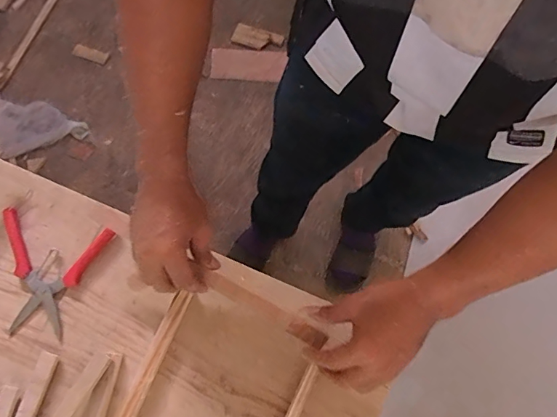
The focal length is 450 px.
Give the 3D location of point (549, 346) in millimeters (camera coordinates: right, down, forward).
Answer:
(658, 337, 1093)

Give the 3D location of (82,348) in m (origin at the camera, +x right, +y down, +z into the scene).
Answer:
(-0.250, 0.178, 0.573)

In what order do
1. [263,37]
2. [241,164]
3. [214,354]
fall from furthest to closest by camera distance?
[263,37], [241,164], [214,354]

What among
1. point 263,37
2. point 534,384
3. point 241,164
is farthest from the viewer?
point 263,37

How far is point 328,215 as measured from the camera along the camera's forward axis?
147.7 cm

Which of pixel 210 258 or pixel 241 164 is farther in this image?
pixel 241 164

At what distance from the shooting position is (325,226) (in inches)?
58.11

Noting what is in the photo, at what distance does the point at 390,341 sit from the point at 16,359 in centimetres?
46.4

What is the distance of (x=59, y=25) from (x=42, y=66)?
0.211m

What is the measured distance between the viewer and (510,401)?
3.573 feet

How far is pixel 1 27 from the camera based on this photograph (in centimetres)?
169.7

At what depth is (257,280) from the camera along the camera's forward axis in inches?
23.94

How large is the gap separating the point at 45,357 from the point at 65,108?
124.7 cm

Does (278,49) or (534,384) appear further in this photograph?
(278,49)

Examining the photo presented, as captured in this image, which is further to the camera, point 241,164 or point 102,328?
point 241,164

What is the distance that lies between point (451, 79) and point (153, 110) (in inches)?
11.09

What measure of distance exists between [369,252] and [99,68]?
1.200 m

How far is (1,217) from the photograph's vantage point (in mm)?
626

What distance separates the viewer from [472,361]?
3.925ft

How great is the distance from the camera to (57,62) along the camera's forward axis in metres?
1.683

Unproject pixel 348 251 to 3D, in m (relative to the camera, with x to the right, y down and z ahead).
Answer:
(0.218, 0.135, 1.399)

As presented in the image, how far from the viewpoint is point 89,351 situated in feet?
1.879

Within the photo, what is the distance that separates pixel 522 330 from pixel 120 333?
1.015 m
